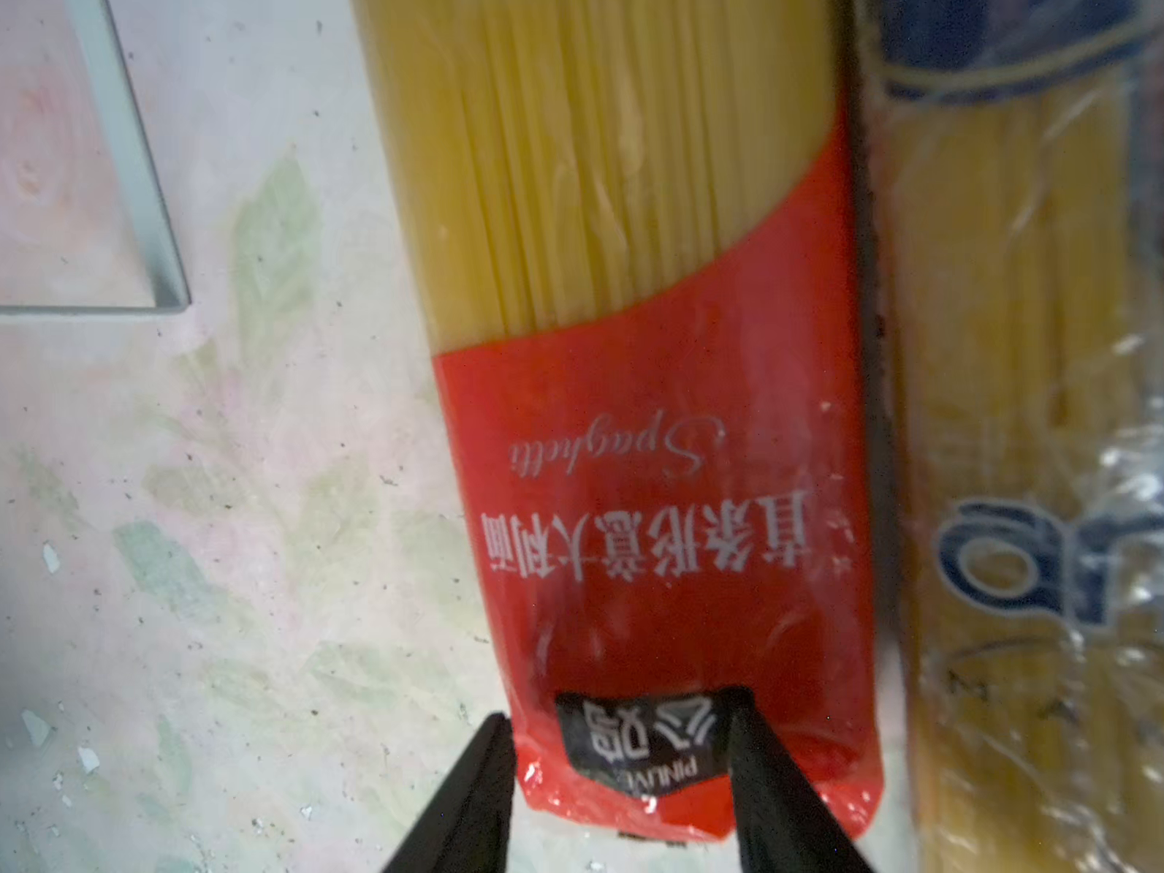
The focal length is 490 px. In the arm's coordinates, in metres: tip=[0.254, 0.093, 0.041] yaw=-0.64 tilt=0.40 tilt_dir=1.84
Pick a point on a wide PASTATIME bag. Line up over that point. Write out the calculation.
Wide PASTATIME bag: at (618, 155)
Where the gripper would land: (608, 727)
Error right in the image ≈ 0.002 m
Error up in the image ≈ 0.093 m
Image right, in the arm's axes = (cos(yaw), sin(yaw)) = (cos(-0.64), sin(-0.64)) = (0.802, -0.597)
Image up, in the arm's axes = (-sin(yaw), cos(yaw)) = (0.597, 0.802)
Move = error right × image right + error up × image up = 0.002 × (0.802, -0.597) + 0.093 × (0.597, 0.802) = (0.057, 0.073) m
Goal = tip + move = (0.254, 0.093) + (0.057, 0.073) = (0.311, 0.166) m
Distance to move = √(0.057² + 0.073²) = 0.093 m
Lined up to begin with (within 0.02 m)? 0.093 ≥ 0.02, so no
